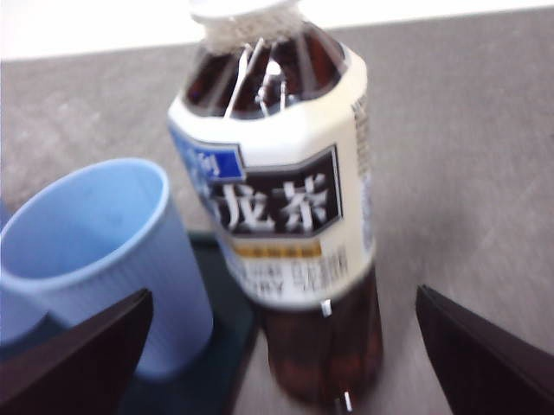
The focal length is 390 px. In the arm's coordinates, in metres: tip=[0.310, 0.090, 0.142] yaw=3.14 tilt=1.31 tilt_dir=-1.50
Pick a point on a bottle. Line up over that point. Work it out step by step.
Bottle: pixel (286, 207)
Where the gripper would land: (287, 299)
Offset right in the image ≈ 0.008 m
Offset up in the image ≈ 0.002 m
Image right, in the arm's axes = (cos(yaw), sin(yaw)) = (cos(3.14), sin(3.14)) = (-1.000, 0.002)
Image up, in the arm's axes = (-sin(yaw), cos(yaw)) = (-0.002, -1.000)
Move = offset right × image right + offset up × image up = 0.008 × (-1.000, 0.002) + 0.002 × (-0.002, -1.000) = (-0.008, -0.002) m
New position = tip + move = (0.310, 0.090) + (-0.008, -0.002) = (0.302, 0.088) m
Length of the move = √((-0.008)² + (-0.002)²) = 0.008 m
Already lined up (within 0.02 m)? 0.008 < 0.02, so yes
